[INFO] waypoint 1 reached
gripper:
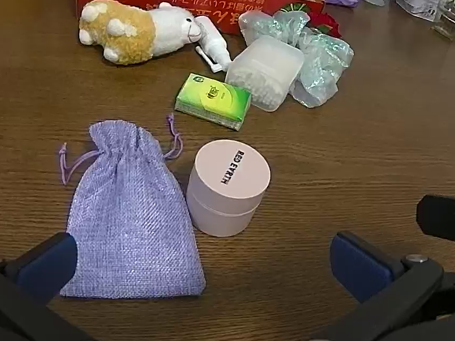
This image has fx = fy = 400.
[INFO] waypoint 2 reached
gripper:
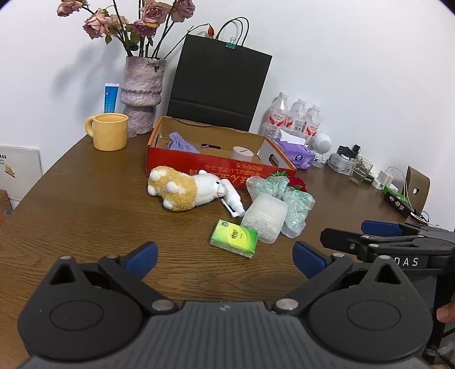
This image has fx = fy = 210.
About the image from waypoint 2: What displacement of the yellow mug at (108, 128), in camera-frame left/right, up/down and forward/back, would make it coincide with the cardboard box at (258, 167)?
Right: 13.8 inches; down: 3.9 inches; forward: 0.3 inches
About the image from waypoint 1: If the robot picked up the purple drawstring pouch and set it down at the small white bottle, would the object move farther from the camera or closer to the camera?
Farther
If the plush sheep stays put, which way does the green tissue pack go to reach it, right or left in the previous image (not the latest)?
Left
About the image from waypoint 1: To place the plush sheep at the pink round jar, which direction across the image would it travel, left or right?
Right
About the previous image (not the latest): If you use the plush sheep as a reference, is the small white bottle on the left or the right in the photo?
Right
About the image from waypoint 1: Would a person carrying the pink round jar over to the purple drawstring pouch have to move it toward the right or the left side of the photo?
Left
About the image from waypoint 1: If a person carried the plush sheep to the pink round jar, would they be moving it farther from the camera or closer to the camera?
Closer
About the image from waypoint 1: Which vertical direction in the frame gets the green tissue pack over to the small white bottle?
Up
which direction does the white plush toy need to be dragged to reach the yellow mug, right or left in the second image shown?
Left
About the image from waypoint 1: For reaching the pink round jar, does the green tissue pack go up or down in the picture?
Down
